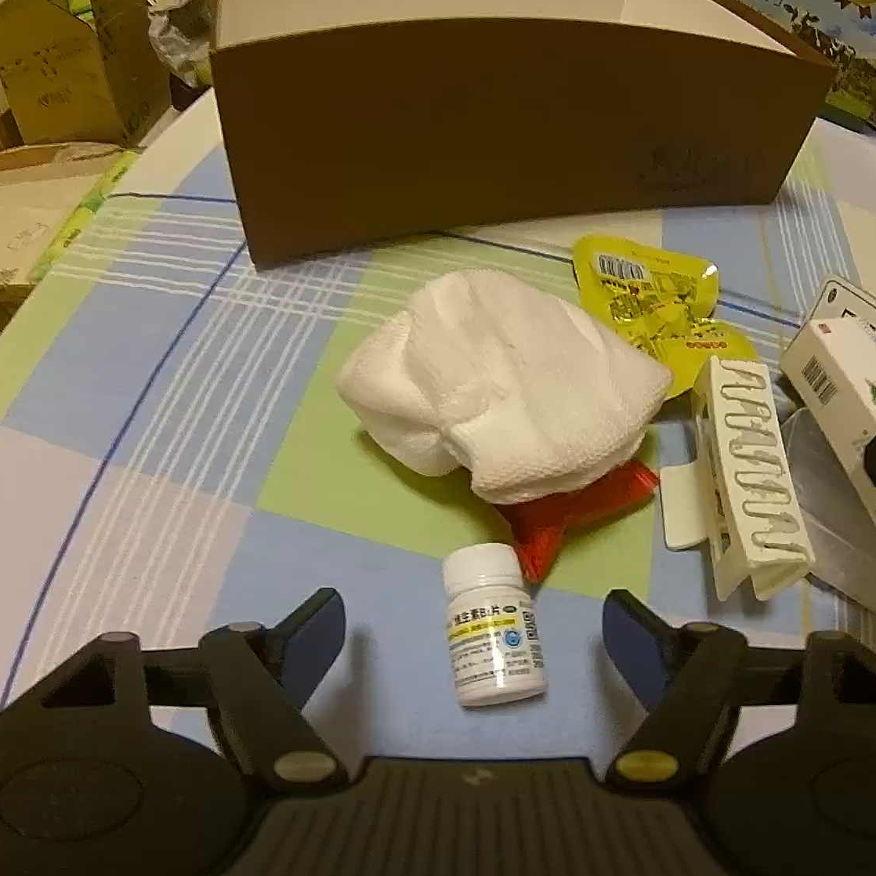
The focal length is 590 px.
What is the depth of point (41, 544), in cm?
18.5
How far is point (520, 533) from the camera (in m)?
0.190
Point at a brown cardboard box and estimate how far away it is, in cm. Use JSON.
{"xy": [390, 95], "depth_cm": 20.8}
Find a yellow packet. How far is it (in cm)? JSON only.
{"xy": [656, 298], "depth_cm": 26.1}
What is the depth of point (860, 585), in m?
0.196
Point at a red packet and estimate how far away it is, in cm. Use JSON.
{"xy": [538, 523], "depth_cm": 18.8}
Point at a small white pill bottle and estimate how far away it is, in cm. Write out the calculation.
Pixel: (490, 623)
Endpoints: (446, 631), (533, 616)
Apparent span = sqrt((533 - 446)**2 + (631 - 616)**2) = 88 px
Real span ~ 2.6 cm
Depth = focal length * real span / apparent span = 590 * 2.6 / 88 = 17.4 cm
